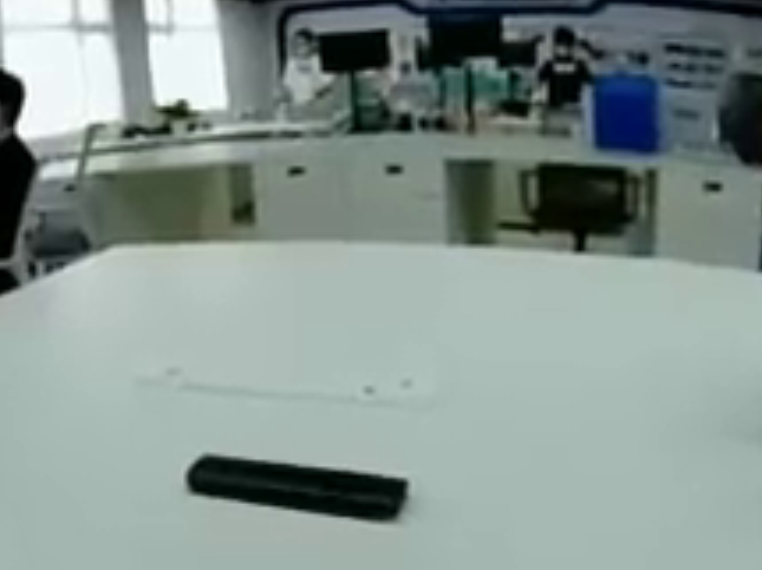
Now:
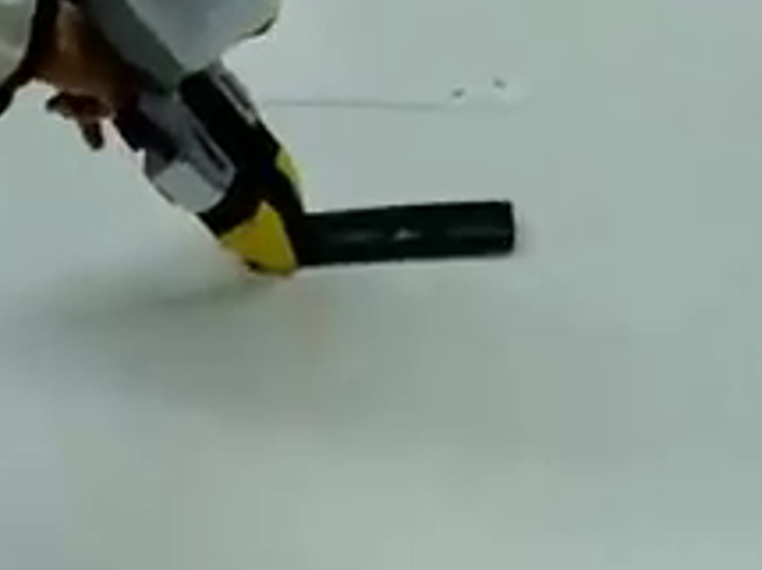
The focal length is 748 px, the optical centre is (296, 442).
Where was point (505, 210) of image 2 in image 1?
[400, 485]
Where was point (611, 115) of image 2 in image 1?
[502, 407]
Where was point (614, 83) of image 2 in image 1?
[508, 379]
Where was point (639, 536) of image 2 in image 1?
out of view
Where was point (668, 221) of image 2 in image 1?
[547, 493]
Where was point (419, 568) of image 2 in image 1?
out of view
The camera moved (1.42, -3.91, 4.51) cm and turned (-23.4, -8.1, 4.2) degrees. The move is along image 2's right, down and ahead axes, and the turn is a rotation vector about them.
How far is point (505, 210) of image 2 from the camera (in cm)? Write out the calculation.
In image 1: (400, 485)
Lens distortion: too large to triangulate
Depth ≈ 37.1 cm
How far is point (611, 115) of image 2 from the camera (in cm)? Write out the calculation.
In image 1: (502, 407)
Lens distortion: too large to triangulate
Depth ≈ 44.9 cm
